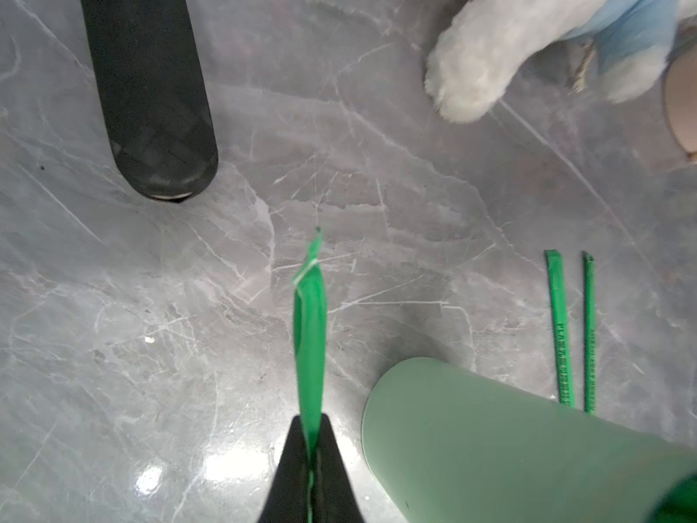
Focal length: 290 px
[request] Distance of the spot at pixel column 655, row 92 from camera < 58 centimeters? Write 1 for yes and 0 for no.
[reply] 1
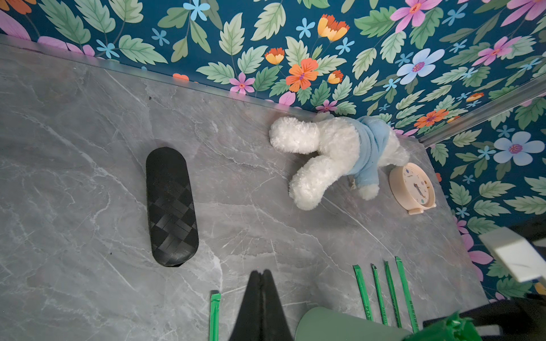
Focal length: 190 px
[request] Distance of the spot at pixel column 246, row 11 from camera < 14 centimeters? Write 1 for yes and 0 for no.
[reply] 0
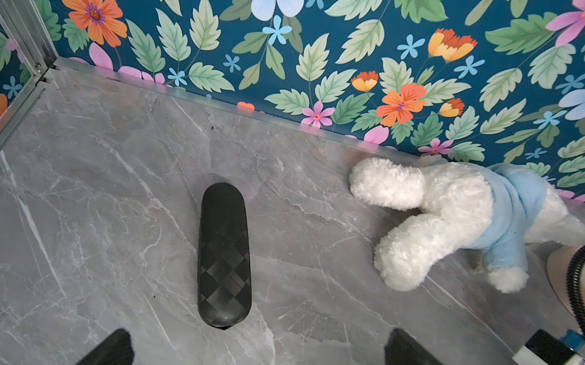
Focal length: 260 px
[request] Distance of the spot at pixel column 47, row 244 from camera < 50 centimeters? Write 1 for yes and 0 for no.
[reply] 1
